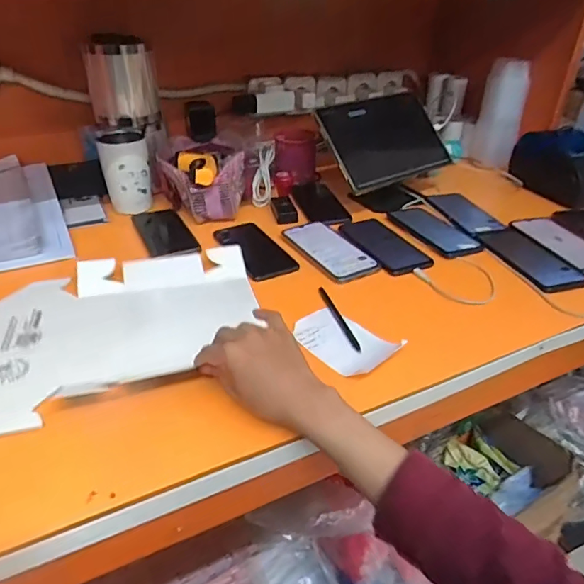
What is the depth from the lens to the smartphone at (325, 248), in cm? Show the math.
Opposite edges: (283, 231), (379, 268)
Real size parallel to the image plane ~ 15.8 cm
Size in pixels = sqrt((379 - 283)**2 + (268 - 231)**2) = 103 px
Focal length ~ 480 px
Distance = focal length * real size / size in pixels = 480 * 15.8 / 103 = 73.6 cm
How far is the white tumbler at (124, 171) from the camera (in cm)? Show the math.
Opposite edges: (118, 128), (135, 214)
Real size parallel to the image plane ~ 15.2 cm
Size in pixels = sqrt((135 - 118)**2 + (214 - 128)**2) = 88 px
Distance = focal length * real size / size in pixels = 480 * 15.2 / 88 = 82.9 cm
